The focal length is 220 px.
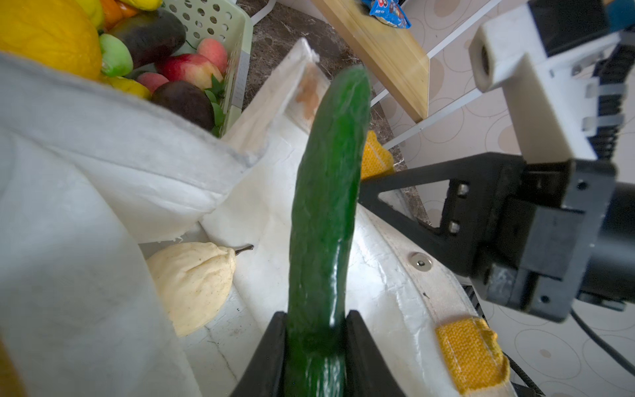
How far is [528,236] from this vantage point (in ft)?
0.32

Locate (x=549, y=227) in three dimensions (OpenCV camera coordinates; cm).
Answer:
(9.8, 1.1, 9.2)

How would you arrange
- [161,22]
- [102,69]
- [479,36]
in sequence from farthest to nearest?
[161,22] > [102,69] > [479,36]

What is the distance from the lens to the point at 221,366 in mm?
224

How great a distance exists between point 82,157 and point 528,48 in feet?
0.65

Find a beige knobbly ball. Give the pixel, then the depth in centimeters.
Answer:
(192, 285), 18.6 centimeters

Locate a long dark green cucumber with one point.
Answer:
(326,206)

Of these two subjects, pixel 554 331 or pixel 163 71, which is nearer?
pixel 163 71

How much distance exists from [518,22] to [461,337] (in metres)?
0.17

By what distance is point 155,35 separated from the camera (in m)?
0.23

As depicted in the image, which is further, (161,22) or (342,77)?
(161,22)

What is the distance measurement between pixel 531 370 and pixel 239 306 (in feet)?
2.33

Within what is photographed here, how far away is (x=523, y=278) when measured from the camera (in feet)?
0.33

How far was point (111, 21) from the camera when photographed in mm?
225

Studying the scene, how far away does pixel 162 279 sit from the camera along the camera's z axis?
178mm

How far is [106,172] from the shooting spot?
82 mm

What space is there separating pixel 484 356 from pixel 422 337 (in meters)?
0.03

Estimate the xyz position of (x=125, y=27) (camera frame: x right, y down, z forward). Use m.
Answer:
(-0.180, -0.152, 0.210)

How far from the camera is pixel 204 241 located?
0.727ft
